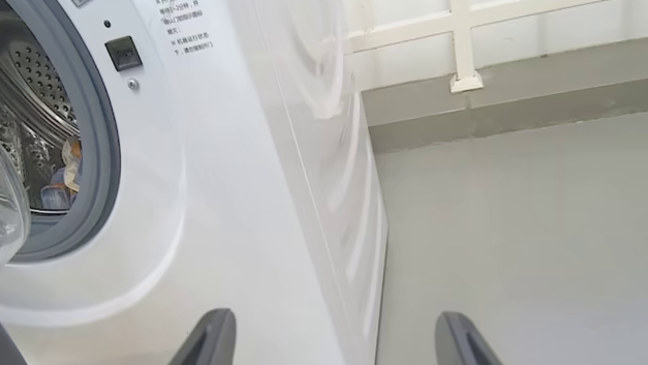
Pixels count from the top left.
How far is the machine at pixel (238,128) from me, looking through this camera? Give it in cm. 38.0 centimeters
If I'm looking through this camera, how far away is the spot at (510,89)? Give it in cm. 112.8 centimeters
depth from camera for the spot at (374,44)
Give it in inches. 46.6 inches
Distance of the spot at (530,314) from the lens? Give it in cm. 64.6 centimeters
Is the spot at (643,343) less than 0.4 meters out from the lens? No
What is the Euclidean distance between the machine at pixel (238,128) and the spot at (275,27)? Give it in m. 0.099 meters
